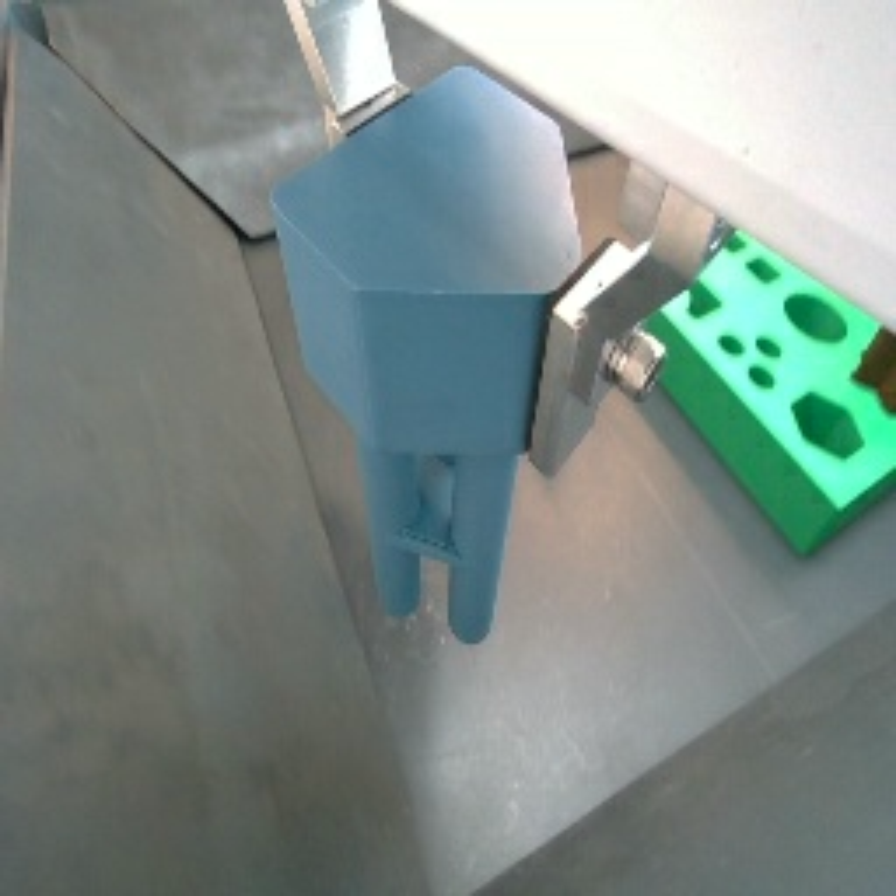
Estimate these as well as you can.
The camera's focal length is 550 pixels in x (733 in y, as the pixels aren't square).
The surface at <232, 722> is 80mm above the work surface.
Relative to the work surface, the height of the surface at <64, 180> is 118mm.
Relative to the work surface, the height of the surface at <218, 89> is 86mm.
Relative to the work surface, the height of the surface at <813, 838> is 72mm.
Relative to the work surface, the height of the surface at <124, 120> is 78mm.
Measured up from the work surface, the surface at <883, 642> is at 23mm.
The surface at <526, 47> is 311mm above the work surface.
